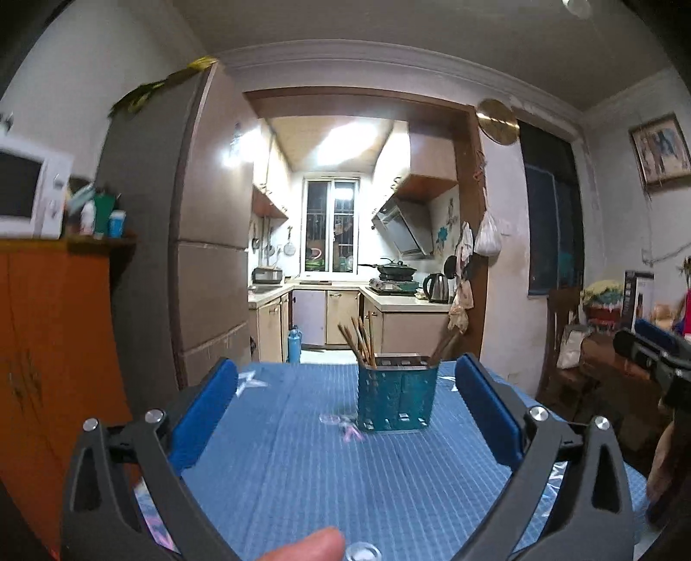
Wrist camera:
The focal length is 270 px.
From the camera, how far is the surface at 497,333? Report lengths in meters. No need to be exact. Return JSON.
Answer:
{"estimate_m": 1.44}
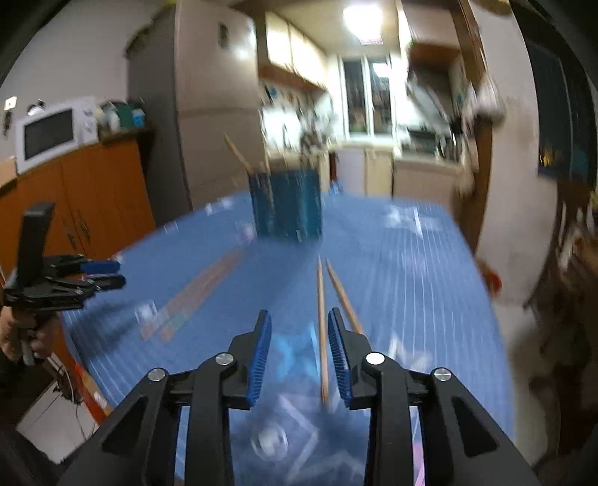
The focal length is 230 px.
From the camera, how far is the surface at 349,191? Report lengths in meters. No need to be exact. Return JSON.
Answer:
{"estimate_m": 3.03}
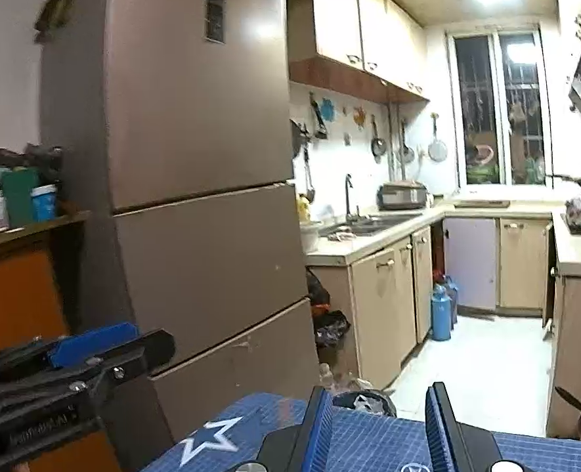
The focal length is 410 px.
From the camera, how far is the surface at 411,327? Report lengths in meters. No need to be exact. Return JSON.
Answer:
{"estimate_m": 2.19}
